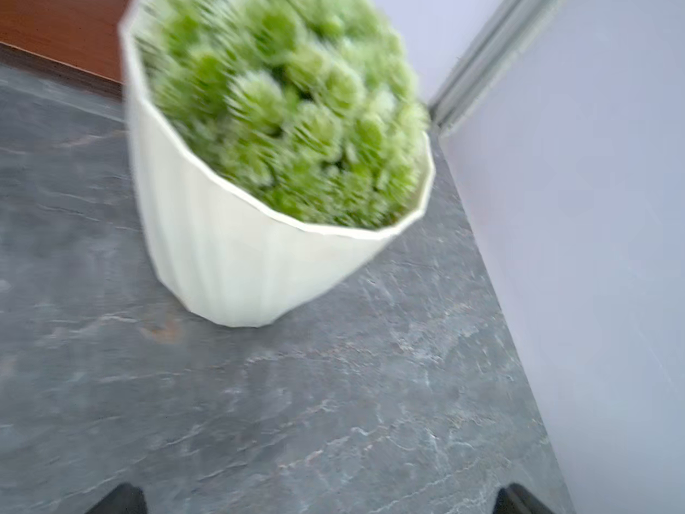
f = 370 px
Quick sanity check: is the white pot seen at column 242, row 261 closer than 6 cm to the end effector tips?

No

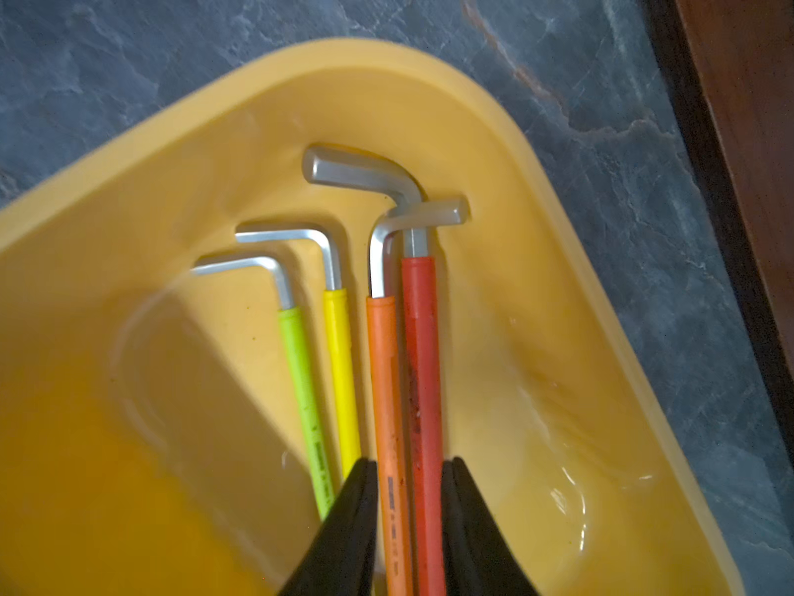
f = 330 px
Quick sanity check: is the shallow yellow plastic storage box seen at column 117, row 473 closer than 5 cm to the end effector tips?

No

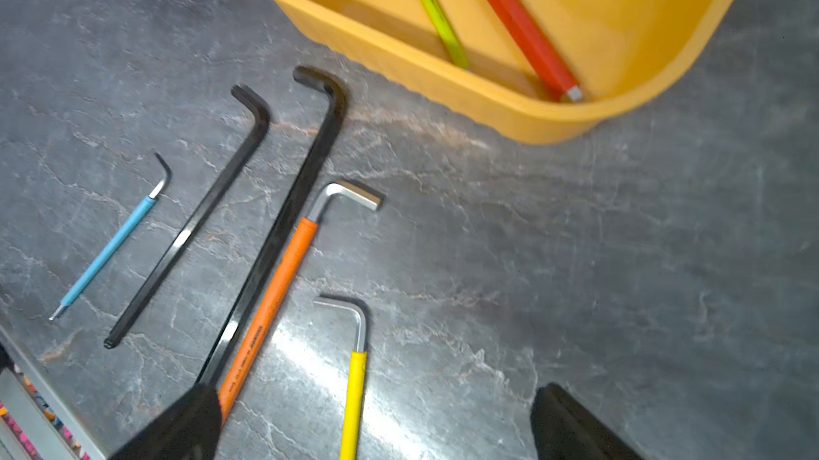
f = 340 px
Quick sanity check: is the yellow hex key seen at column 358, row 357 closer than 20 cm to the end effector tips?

Yes

